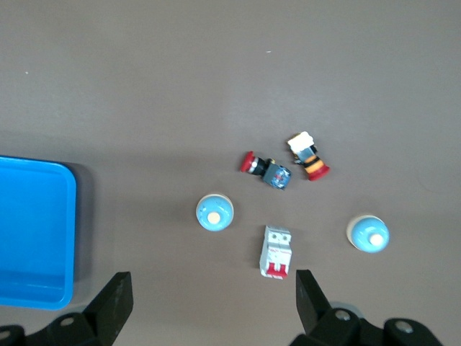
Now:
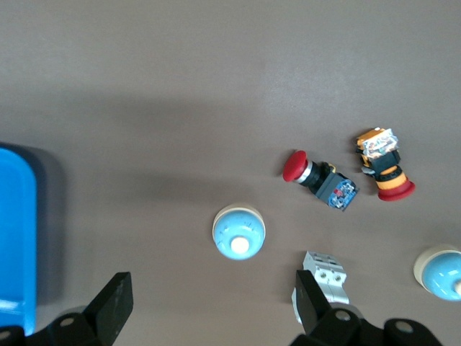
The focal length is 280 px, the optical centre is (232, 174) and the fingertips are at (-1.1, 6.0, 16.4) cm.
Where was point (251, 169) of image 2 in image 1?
[219, 167]
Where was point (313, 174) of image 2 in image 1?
[259, 165]
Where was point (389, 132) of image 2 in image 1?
[305, 134]
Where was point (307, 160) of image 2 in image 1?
[254, 156]
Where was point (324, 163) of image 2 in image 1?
[268, 159]
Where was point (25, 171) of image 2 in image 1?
[70, 177]
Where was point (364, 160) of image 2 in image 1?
[294, 154]
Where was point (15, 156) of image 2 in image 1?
[65, 167]
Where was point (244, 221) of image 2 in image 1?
[216, 202]
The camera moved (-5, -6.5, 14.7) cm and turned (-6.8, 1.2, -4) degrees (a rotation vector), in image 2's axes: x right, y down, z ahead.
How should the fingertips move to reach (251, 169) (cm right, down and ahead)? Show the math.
Match in image 1: (219, 167)
Lens distortion: small
Without the rotation = (219, 167) rotated by (6.8, -1.2, 4) degrees = (215, 132)
Disparity in y = 132 - 169 = -37 px
Pixels from centre = 132 - 174 = -42 px
Depth = (focal length · move down - pixels from centre · move ahead) / disparity = (280 · (-6.5) - (-42) · 14.7) / (-37) = (-1820 - (-617.4)) / (-37) = -1202.6 / (-37) = 32.5 cm
Right of the camera = (x - centre x) · depth / focal length = (251 - 232) · 32.5 / 280 = 2.2 cm
Down from the camera = (y - centre y) · depth / focal length = (169 - 174) · 32.5 / 280 = -0.6 cm
From the fingertips = (right, down, depth) - fingertips = (2.2, -0.6, 32.5) - (-1.1, 6.0, 16.4) = (3.3, -6.6, 16.1) cm
If I closed now, would that point be between the fingertips? no
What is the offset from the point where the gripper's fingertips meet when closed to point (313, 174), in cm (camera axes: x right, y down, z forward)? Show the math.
Match in image 1: (259, 165)
Lens distortion: small
Without the rotation = (259, 165) rotated by (6.8, -1.2, 4) degrees = (255, 133)
Disparity in x = 255 - 313 = -58 px
Pixels from centre = 255 - 232 = 23 px
Depth = (focal length · move right - pixels from centre · move ahead) / disparity = (280 · (-5) - 23 · 14.7) / (-58) = (-1400 - 338.1) / (-58) = -1738.1 / (-58) = 30.0 cm
Right of the camera = (x - centre x) · depth / focal length = (313 - 232) · 30.0 / 280 = 8.7 cm
Down from the camera = (y - centre y) · depth / focal length = (174 - 174) · 30.0 / 280 = 0.0 cm
From the fingertips = (right, down, depth) - fingertips = (8.7, 0.0, 30.0) - (-1.1, 6.0, 16.4) = (9.8, -6.0, 13.6) cm
If I closed now, would that point be between the fingertips? no
